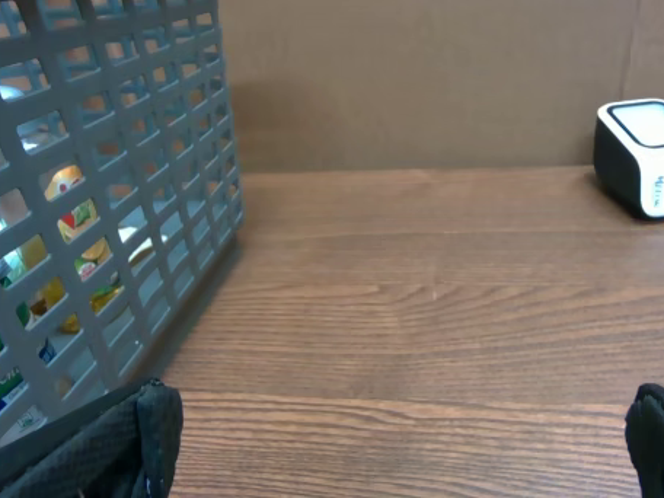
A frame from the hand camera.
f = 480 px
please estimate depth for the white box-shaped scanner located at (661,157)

0.437 metres

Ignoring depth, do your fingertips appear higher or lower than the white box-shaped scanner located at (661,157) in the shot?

lower

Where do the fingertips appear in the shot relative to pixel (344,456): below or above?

above

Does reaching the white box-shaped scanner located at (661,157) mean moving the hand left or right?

right

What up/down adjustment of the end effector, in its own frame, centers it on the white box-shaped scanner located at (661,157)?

down 0.055 metres

